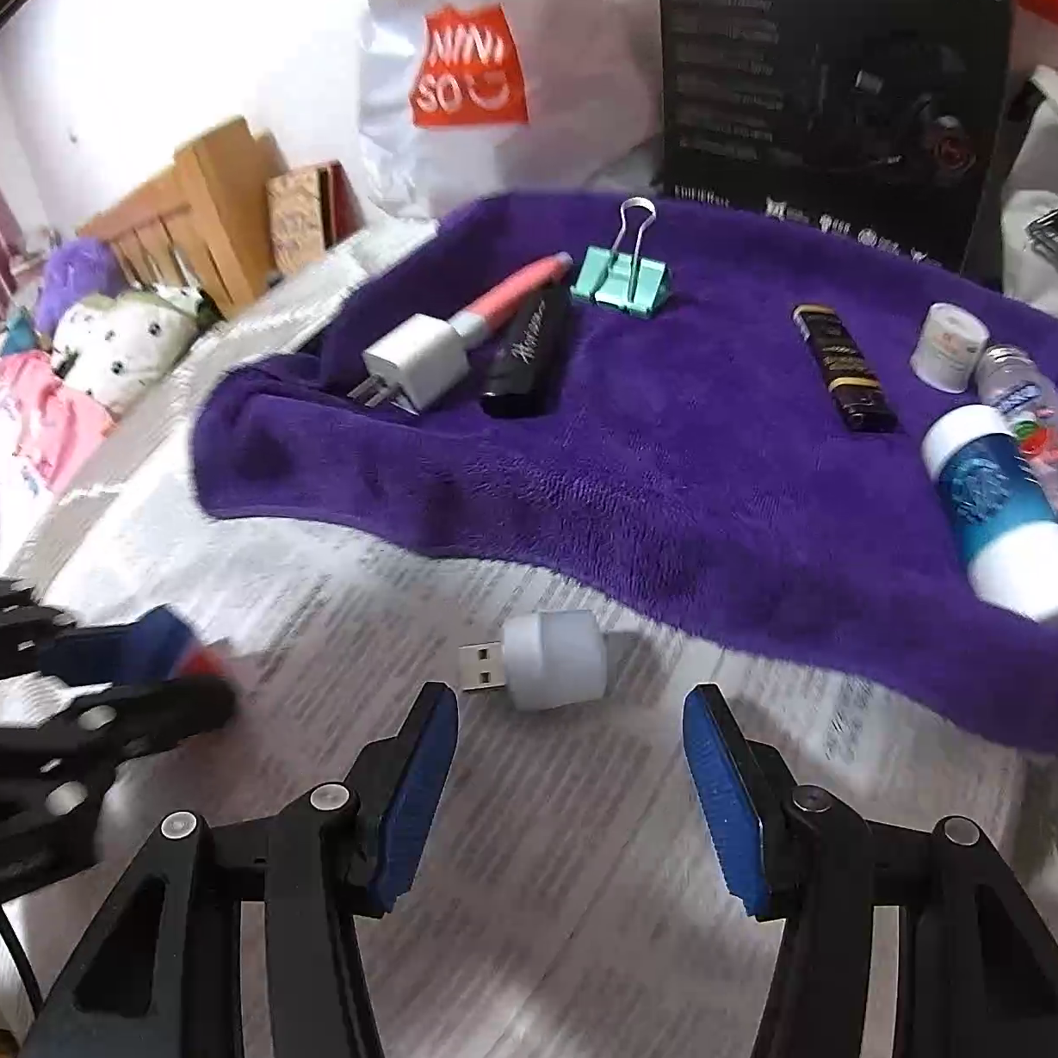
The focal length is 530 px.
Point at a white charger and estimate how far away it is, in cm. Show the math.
Location: (547, 660)
Edge pixels: (528, 614), (538, 710)
Size in the image = √((538 − 528)² + (710 − 614)²) = 97 px
Actual size ≈ 2.3 cm
Depth = focal length × actual size / size in the image = 530 × 2.3 / 97 = 12.6 cm
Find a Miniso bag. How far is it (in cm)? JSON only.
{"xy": [514, 116], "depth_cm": 23.2}
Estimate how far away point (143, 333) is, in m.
0.69
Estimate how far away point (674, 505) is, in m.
0.12
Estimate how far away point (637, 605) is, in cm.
14.2
